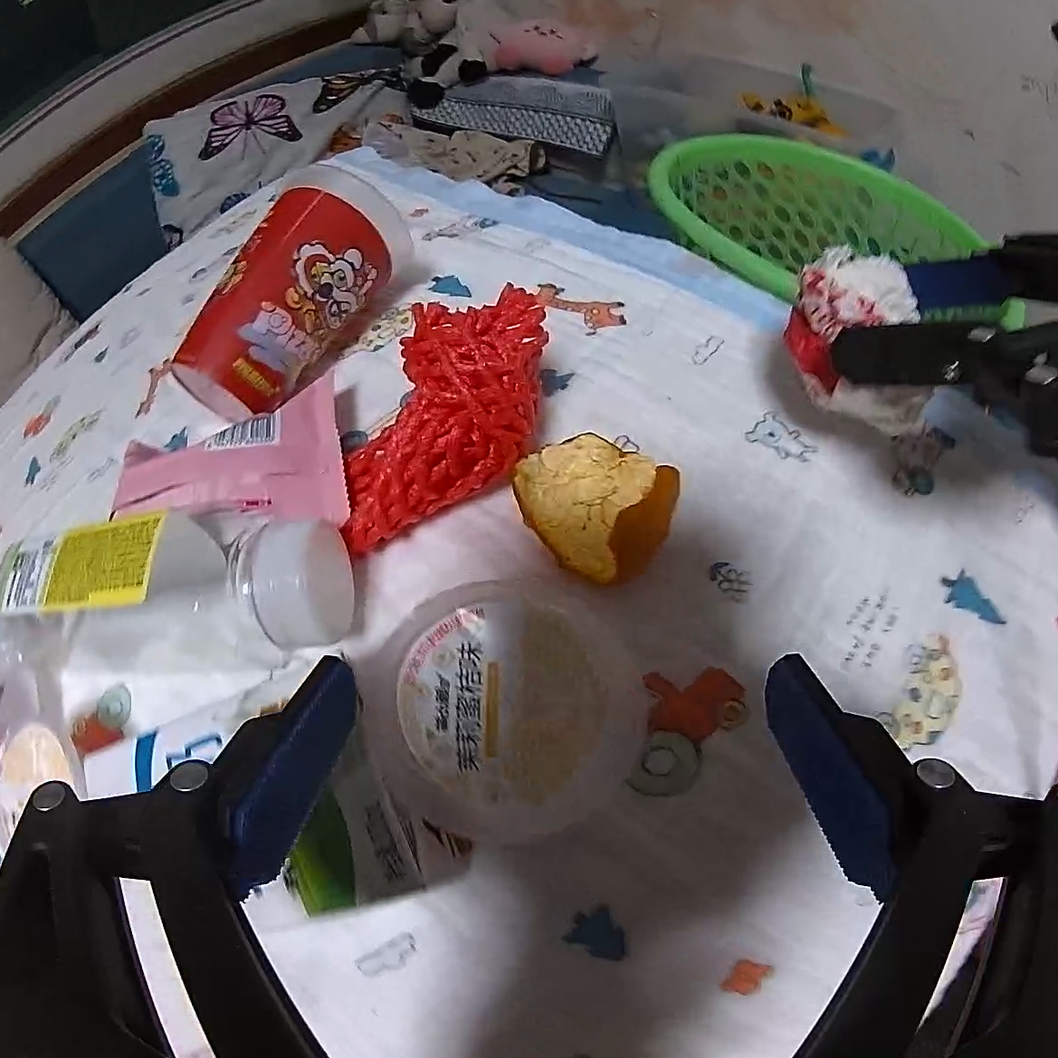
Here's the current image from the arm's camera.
1. To slide the wad away from the centre of the photo, which side of it should you push on, left or right?
left
2. A robot reported the bottle at (197, 565) as the more distant object compared with the red paper cup. Was that report accurate?
no
3. Would lifting the wad straight up in the picture leave it on the right side of the image?
yes
4. In a left-right mirrored copy of the photo, which side of the bottle at (197, 565) is the orange peel on, left or right?
left
5. After rotating the image 180 degrees, is the orange peel on the left or right of the pink packet at (241, 474)?
left
6. Which side edge of the frame is the red paper cup closest to: left or right?
left
